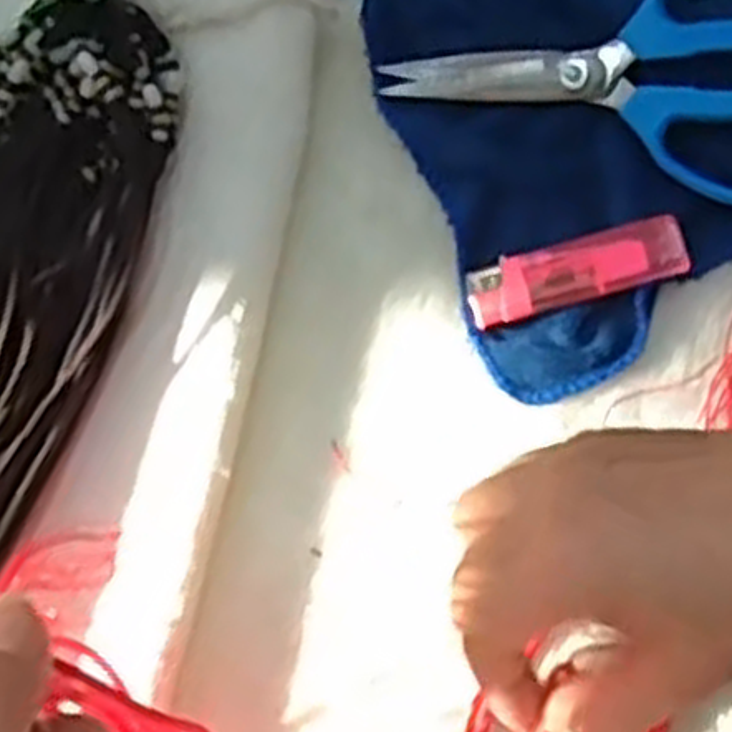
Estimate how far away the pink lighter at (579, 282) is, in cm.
45.4
